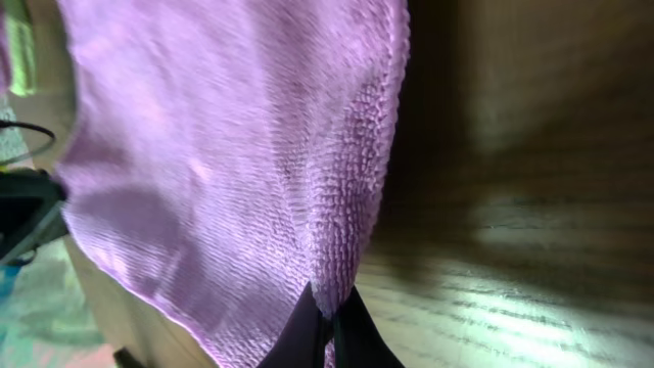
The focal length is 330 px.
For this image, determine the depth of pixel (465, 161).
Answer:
Approximately 8.3 cm
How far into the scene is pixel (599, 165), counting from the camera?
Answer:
Approximately 6.5 cm
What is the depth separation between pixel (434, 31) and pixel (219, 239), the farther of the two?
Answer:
Approximately 8.5 cm
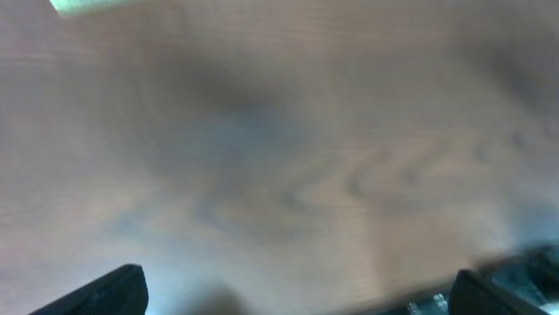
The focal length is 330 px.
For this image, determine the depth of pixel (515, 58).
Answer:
Approximately 60.2 cm
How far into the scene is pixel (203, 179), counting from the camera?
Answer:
Approximately 42.6 cm
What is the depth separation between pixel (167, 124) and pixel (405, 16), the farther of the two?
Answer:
Approximately 13.5 cm
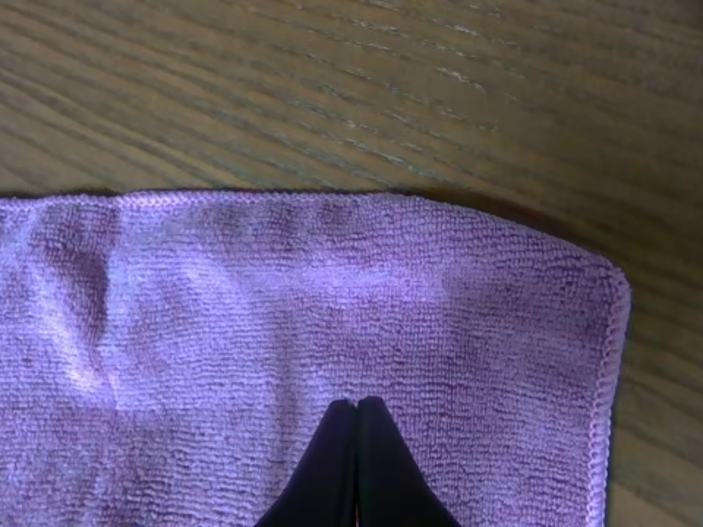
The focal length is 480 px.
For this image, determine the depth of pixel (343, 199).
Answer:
Approximately 13.7 cm
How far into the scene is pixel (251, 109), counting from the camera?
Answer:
Approximately 14.3 cm
